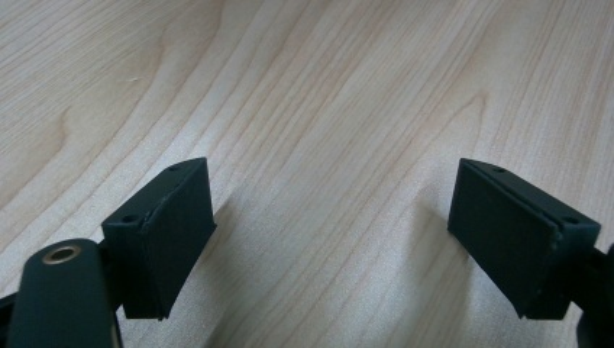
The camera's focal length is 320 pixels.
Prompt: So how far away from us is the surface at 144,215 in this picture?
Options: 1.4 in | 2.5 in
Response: 2.5 in

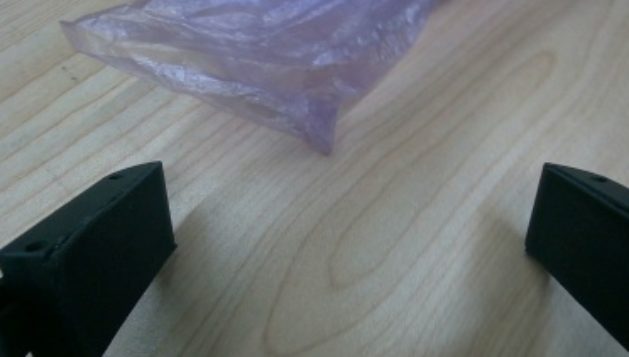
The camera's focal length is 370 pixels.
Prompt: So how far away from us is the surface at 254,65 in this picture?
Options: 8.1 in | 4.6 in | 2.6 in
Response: 4.6 in

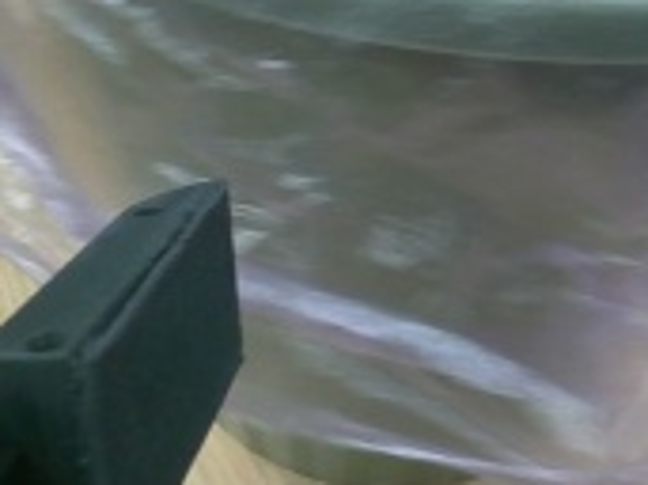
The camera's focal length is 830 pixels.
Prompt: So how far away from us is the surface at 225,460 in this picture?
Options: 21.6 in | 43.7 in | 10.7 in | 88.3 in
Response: 10.7 in

